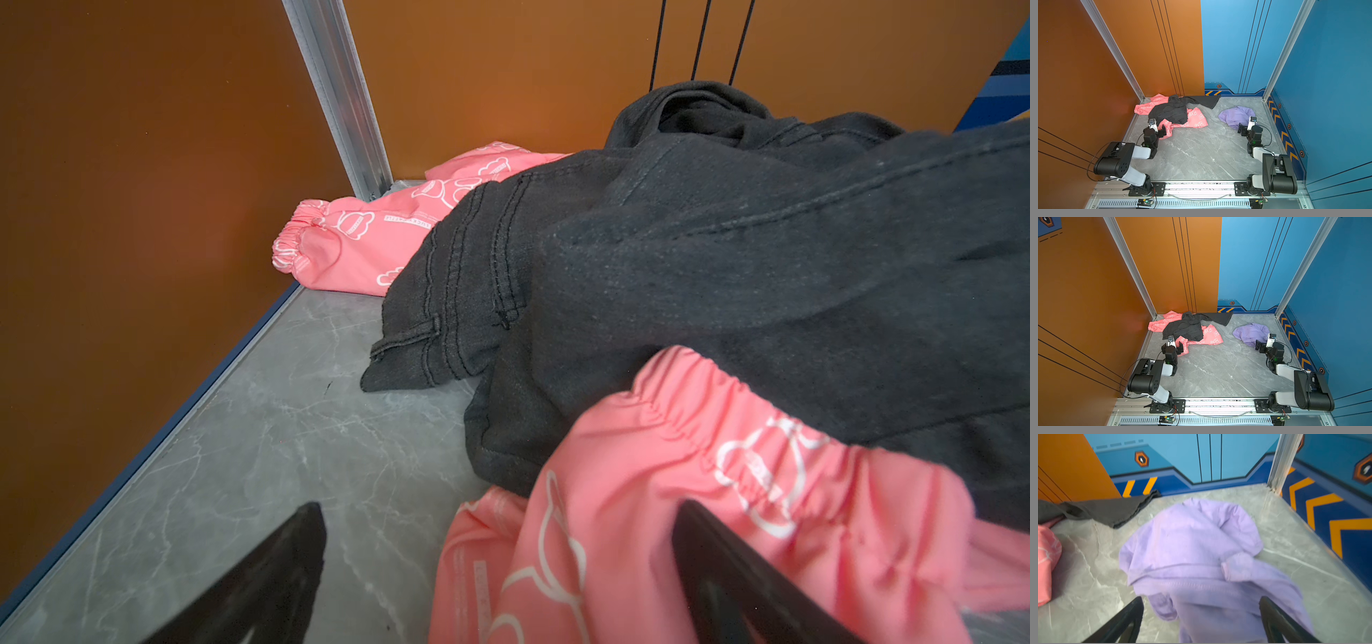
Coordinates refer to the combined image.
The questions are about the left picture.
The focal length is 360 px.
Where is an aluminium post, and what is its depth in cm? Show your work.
Location: (340, 95)
Edge pixels: (320, 102), (366, 86)
Size in pixels = √((366 - 320)² + (102 - 86)²) = 49 px
Real size ≈ 5.7 cm
Depth = focal length · real size / size in pixels = 360 · 5.7 / 49 = 41.9 cm
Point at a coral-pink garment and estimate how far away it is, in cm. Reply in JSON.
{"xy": [629, 496], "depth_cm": 9.5}
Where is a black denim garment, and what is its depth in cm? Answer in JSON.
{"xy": [724, 290], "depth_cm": 11.8}
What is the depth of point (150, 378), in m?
0.265
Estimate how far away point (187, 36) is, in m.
0.273
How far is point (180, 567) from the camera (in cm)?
17.3
